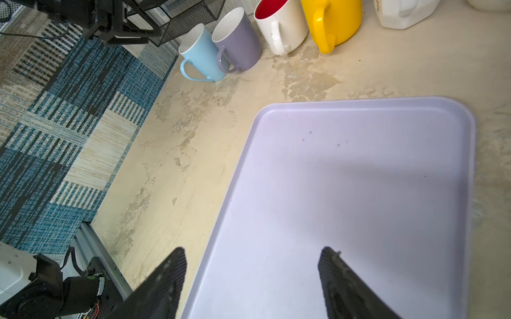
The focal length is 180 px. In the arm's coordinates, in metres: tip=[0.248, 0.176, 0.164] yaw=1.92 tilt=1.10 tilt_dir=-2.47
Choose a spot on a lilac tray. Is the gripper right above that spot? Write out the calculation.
Lilac tray: pixel (359, 179)
Going straight down, the gripper lands at: (319, 265)
Error right in the image ≈ 0.064 m
Error up in the image ≈ 0.081 m
Image right, in the arm's axes = (cos(yaw), sin(yaw)) = (cos(1.92), sin(1.92)) = (-0.342, 0.940)
Image up, in the arm's axes = (-sin(yaw), cos(yaw)) = (-0.940, -0.342)
Move = error right × image right + error up × image up = 0.064 × (-0.342, 0.940) + 0.081 × (-0.940, -0.342) = (-0.098, 0.032) m
Target = tip + move = (0.248, 0.176) + (-0.098, 0.032) = (0.150, 0.208) m
Length of the move = √((-0.098)² + 0.032²) = 0.103 m
Lined up (within 0.02 m)? 0.103 ≥ 0.02, so no
